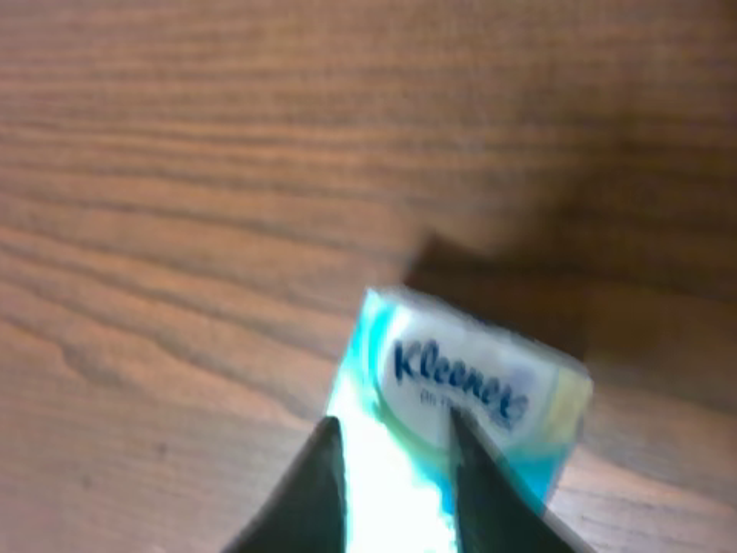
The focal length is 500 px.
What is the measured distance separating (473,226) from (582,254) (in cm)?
2.8

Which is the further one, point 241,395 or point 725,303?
point 241,395

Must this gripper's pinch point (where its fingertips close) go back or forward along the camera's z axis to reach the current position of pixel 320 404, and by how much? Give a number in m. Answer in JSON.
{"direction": "forward", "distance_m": 0.052}

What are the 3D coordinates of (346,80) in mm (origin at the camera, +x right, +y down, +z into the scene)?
(-6, -56, 143)

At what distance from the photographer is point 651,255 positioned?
0.381 ft

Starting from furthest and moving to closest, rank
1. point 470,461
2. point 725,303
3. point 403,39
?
point 403,39 > point 725,303 > point 470,461

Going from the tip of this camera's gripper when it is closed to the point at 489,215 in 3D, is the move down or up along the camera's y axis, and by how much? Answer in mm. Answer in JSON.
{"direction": "up", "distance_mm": 50}

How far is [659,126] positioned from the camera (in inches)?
4.53

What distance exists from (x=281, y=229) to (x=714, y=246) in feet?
0.371

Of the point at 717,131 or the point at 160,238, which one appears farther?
the point at 160,238

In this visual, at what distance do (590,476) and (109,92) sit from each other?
19.1 centimetres

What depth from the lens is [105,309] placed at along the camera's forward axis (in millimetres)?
176

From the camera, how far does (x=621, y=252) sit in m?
0.118

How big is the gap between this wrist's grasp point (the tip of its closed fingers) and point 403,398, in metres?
0.014

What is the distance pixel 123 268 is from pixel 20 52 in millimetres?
95

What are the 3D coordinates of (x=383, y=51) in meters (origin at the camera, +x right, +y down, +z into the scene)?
(0.004, -0.063, 0.139)

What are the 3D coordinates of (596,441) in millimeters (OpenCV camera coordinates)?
(56, 41, 121)

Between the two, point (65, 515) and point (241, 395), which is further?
point (65, 515)

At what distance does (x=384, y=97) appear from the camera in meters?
0.139

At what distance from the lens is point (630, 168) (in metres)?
0.117

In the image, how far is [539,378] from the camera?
10.0cm

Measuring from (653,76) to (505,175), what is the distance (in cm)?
4.1

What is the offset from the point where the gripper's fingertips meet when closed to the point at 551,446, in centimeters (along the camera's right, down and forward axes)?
(3.5, 0.0, 0.5)

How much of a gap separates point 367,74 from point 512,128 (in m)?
0.044

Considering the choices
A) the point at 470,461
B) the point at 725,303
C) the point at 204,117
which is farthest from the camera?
the point at 204,117

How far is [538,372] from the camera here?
0.328 ft

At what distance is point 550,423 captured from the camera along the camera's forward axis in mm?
100
